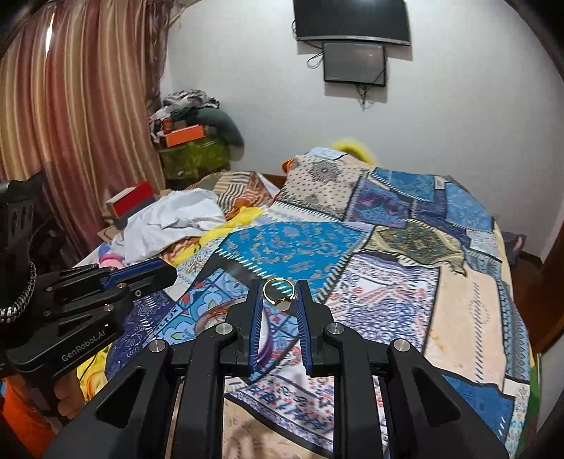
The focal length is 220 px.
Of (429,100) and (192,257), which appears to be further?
(429,100)

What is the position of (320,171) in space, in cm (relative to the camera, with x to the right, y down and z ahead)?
(14.3, -19.4, 65.0)

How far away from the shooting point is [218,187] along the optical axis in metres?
1.113

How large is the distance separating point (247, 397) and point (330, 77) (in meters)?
1.469

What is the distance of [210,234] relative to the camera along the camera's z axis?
52.9 cm

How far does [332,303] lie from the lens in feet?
0.995

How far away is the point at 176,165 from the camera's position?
1.503 metres

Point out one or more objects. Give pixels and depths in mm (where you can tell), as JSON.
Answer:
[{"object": "bedspread", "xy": [388, 282], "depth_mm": 308}, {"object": "cluttered stand", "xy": [194, 148], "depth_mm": 1391}, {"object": "red box", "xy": [132, 201], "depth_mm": 989}, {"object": "gold ring", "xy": [279, 291]}, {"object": "curtain", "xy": [71, 124]}]

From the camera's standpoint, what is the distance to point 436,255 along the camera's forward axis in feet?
1.177

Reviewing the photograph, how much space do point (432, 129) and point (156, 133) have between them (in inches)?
77.83

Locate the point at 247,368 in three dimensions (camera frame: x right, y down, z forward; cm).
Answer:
(-0.9, 4.5, 6.3)

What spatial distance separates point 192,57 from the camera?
136.2 cm

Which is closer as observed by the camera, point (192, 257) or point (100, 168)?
point (192, 257)

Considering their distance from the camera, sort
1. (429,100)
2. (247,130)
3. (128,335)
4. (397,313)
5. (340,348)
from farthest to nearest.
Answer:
1. (247,130)
2. (429,100)
3. (128,335)
4. (397,313)
5. (340,348)

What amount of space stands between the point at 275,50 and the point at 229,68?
0.423m

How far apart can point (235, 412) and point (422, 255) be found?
420mm

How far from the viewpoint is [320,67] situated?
1.089 meters

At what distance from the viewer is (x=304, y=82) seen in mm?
1202
